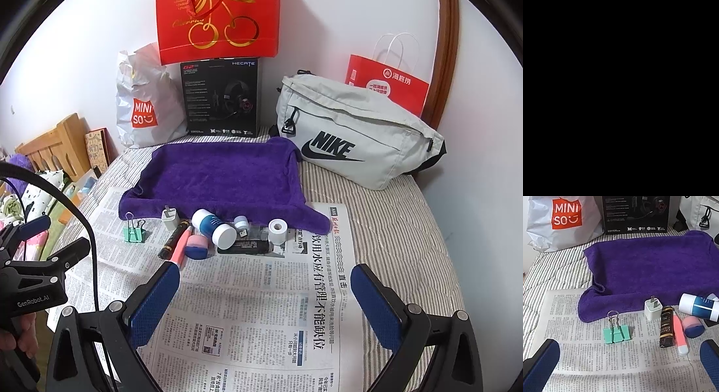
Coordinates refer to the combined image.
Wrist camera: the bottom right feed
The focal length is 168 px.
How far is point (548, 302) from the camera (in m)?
0.33
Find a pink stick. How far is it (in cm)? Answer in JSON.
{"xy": [679, 335], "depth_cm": 26.3}
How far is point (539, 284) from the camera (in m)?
0.39
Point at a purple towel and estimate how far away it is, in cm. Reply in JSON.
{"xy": [654, 264], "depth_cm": 41.0}
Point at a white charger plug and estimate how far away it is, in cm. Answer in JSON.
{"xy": [653, 309], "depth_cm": 28.7}
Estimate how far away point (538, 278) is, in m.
0.40
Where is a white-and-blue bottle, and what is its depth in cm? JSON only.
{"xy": [700, 306], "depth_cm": 27.3}
